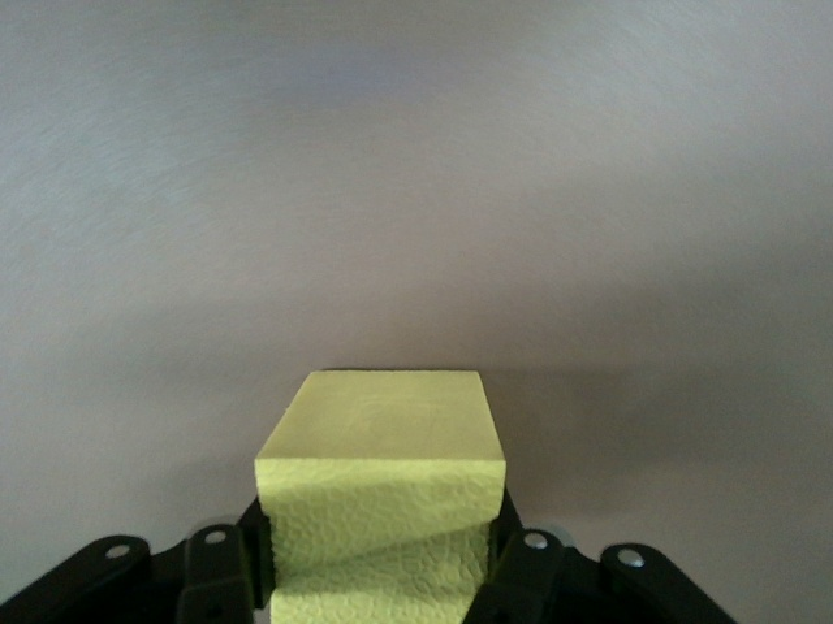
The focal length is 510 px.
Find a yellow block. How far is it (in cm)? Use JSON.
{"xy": [380, 468], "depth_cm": 11.7}
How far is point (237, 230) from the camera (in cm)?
16.7
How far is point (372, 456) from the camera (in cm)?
11.8
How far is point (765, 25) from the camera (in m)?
0.15
